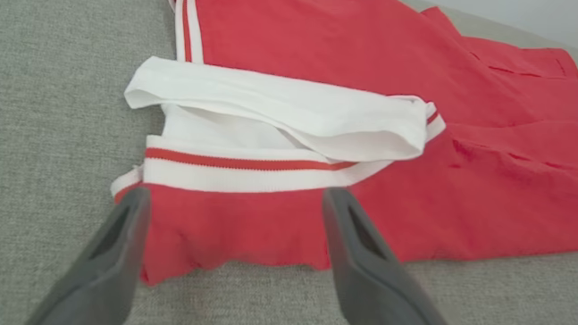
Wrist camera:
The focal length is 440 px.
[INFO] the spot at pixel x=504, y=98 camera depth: 0.30 metres
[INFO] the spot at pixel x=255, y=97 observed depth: 0.19 metres
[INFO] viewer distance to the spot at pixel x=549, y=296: 0.23 metres
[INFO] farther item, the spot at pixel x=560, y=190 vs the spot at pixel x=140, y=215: The spot at pixel x=560, y=190
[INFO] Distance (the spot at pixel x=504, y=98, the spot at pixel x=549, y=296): 0.13 metres
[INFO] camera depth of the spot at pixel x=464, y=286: 0.21 metres
